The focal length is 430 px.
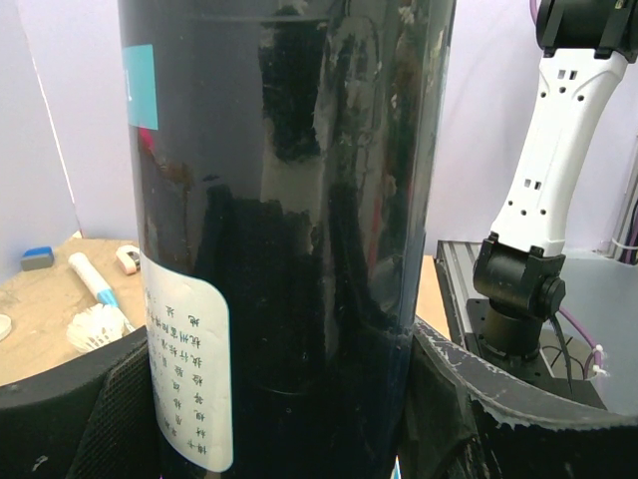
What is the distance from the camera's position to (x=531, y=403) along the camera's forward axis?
0.240ft

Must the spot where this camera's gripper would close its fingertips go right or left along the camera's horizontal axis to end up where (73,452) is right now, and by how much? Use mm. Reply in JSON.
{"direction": "left", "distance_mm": 35}

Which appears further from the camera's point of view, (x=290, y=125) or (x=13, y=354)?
(x=13, y=354)

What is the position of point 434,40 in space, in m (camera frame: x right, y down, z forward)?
(0.019, -0.032, 0.070)

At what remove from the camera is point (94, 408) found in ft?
0.265

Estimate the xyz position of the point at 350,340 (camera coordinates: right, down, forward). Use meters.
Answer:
(0.006, 0.019, 0.079)

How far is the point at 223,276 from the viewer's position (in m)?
0.072

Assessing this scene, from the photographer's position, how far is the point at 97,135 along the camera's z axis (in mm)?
799

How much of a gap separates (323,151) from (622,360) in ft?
1.924

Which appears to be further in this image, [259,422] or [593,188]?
[593,188]

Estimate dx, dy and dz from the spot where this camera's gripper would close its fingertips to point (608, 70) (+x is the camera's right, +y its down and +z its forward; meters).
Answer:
(0.264, -0.176, 0.228)

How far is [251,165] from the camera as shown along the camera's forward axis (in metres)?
0.066

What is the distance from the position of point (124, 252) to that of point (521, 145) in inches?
27.13

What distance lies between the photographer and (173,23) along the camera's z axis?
0.203 feet

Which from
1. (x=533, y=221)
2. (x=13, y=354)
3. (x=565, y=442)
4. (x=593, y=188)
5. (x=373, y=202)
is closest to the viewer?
(x=565, y=442)

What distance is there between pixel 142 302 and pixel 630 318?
0.687 m

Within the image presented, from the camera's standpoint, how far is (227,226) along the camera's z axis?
2.72 inches

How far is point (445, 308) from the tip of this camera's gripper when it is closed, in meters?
0.513

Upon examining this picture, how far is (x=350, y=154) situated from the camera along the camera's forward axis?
6.7 cm

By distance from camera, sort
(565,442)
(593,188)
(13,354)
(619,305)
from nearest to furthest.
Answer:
(565,442)
(13,354)
(619,305)
(593,188)

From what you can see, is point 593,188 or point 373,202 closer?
point 373,202

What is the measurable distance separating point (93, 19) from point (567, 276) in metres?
0.886

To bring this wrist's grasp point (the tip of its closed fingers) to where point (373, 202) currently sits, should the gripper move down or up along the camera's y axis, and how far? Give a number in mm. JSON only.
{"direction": "up", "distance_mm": 33}

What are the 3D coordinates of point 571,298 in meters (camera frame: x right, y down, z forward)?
(0.371, 0.087, 0.623)

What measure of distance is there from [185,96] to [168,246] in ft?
0.084

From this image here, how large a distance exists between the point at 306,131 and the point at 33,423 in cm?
6.0

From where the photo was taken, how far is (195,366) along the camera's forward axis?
8.0 centimetres
